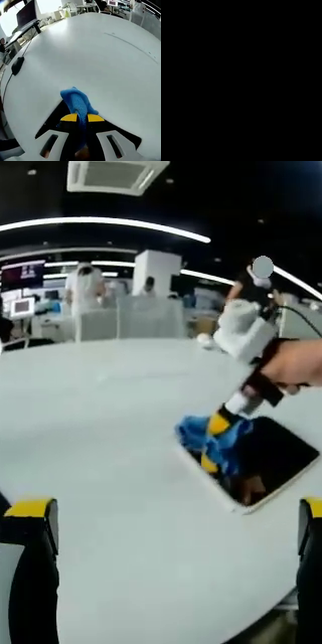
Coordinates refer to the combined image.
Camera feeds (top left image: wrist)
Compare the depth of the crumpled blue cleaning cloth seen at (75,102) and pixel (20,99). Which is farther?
pixel (20,99)

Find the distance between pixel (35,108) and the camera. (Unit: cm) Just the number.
14.9

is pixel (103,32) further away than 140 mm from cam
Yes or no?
Yes.

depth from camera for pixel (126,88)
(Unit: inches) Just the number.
5.7

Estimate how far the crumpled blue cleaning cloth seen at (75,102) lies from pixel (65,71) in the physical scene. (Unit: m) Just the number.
0.100

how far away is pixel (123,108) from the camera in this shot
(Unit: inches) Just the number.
5.0

